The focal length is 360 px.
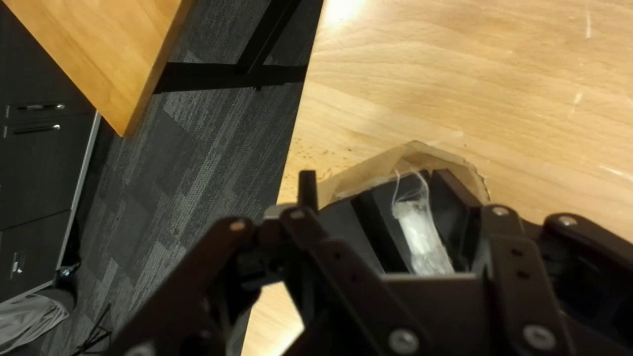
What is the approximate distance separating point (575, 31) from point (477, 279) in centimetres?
15.7

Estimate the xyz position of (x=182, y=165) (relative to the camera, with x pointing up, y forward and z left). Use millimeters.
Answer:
(63, 1579, 588)

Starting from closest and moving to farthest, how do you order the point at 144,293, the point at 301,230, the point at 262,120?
1. the point at 301,230
2. the point at 262,120
3. the point at 144,293

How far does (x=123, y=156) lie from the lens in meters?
1.750

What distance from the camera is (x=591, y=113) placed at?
0.609ft

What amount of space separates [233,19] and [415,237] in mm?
1294

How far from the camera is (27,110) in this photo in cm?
125.1

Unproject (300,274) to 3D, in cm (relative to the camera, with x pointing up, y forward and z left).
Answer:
(-2.7, 10.5, 0.5)

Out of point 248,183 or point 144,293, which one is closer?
point 248,183

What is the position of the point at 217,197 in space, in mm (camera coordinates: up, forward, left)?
(-72, 1526, 423)

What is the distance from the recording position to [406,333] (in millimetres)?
67

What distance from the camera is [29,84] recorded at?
1.197 m

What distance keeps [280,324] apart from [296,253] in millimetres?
244

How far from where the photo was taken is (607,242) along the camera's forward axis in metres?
0.109

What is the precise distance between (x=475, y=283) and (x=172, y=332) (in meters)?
0.074

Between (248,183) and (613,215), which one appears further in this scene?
(248,183)

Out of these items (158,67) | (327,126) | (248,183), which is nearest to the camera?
(327,126)

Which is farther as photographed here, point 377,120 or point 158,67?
point 158,67

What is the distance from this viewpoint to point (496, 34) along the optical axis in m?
0.196

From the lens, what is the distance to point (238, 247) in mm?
104

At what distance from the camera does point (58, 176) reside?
61.58 inches

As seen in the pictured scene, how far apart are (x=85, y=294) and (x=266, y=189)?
1.658 m

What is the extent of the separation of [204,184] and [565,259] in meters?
1.533
